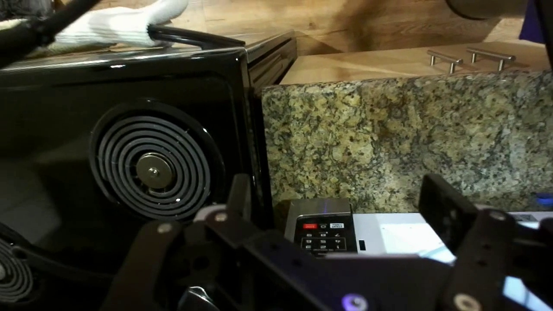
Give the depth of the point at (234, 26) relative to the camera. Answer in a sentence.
Looking through the camera, the point at (234, 26) is about 1.258 meters away.
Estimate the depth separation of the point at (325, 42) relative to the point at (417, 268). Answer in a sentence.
The distance from the camera to the point at (325, 42) exceeds that to the point at (417, 268) by 1.137 meters.
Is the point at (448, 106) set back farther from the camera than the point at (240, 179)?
yes
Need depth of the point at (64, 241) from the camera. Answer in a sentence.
The z-distance from the camera to the point at (64, 241) is 0.622 meters.
